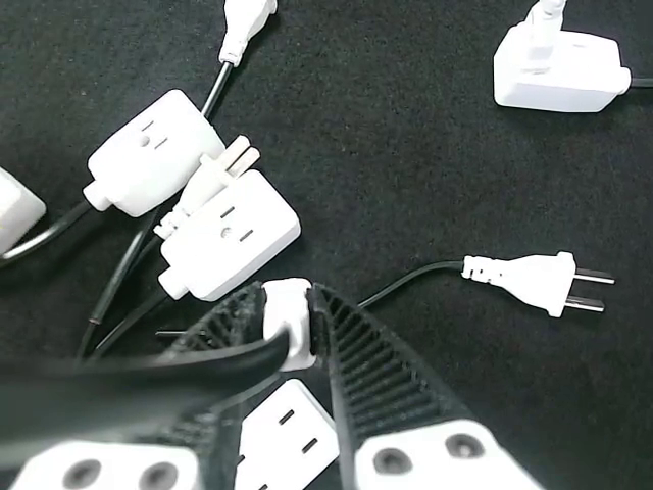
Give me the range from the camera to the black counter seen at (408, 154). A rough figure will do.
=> 20 cm.
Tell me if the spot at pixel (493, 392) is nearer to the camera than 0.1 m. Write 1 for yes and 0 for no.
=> 0
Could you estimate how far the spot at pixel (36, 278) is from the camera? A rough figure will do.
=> 19 cm.
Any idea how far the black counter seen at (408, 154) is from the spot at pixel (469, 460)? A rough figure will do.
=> 15 cm.
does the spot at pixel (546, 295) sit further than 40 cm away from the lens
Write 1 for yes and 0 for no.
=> 0
